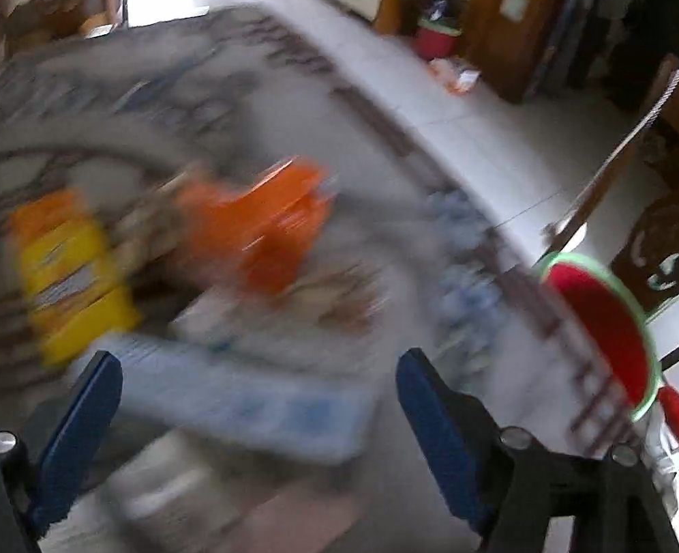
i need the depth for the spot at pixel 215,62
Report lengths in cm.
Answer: Maybe 45.2 cm.
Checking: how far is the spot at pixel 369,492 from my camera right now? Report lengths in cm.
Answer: 23.8 cm from the camera.
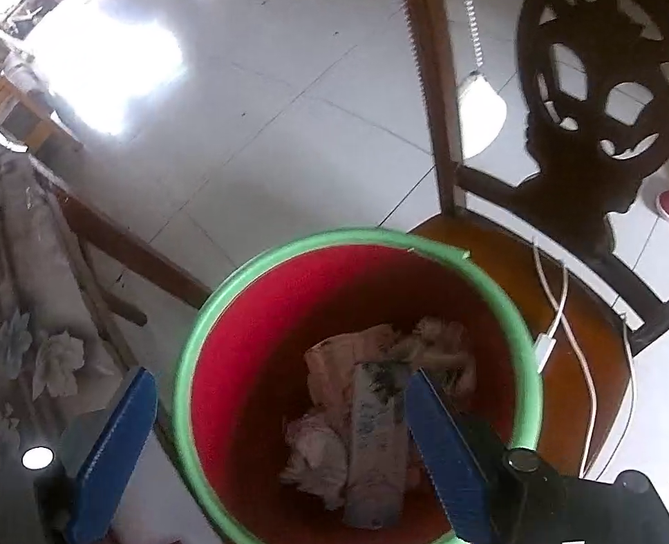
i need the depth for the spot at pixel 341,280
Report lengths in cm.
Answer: Maybe 35.1 cm.
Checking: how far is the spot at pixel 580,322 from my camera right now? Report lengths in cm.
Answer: 46.8 cm from the camera.
